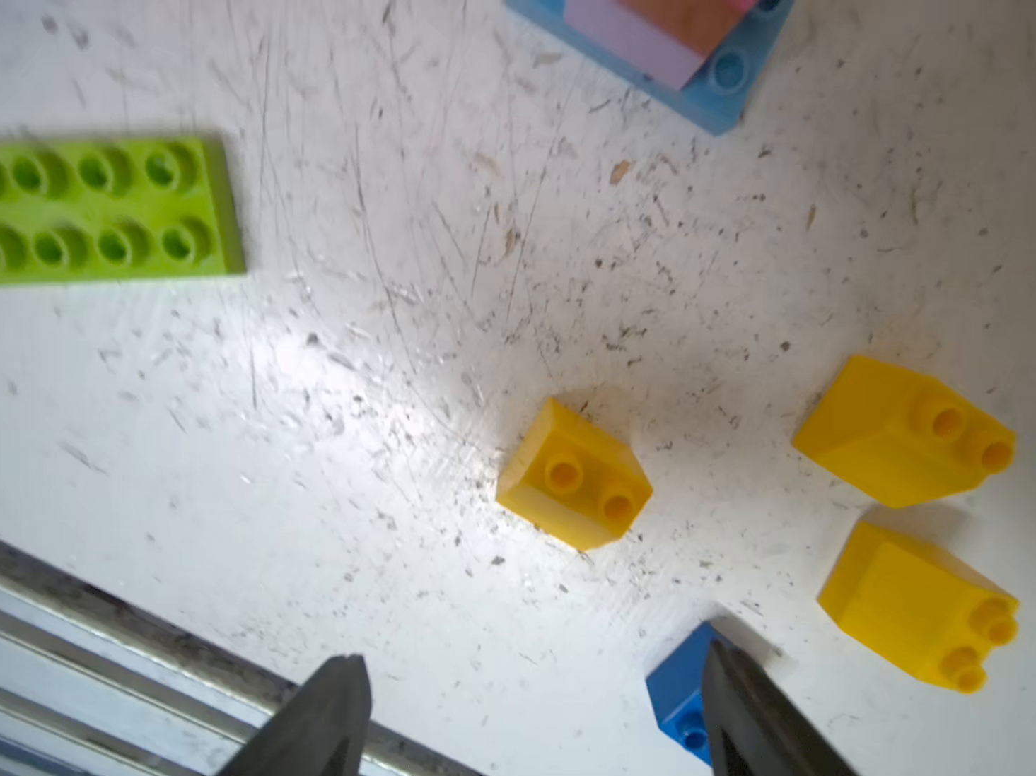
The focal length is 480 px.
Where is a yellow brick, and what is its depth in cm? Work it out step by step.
Position in the image: (892, 431)
Opposite edges: (870, 496), (946, 386)
Apparent span = √((946 − 870)² + (496 − 386)²) = 134 px
Actual span ≈ 3.6 cm
Distance from the camera = focal length × actual span / apparent span = 480 × 3.6 / 134 = 12.9 cm
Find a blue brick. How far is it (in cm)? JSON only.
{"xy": [708, 101], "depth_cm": 11.6}
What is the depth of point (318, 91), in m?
0.124
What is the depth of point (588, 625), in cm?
17.0
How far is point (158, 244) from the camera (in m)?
0.122
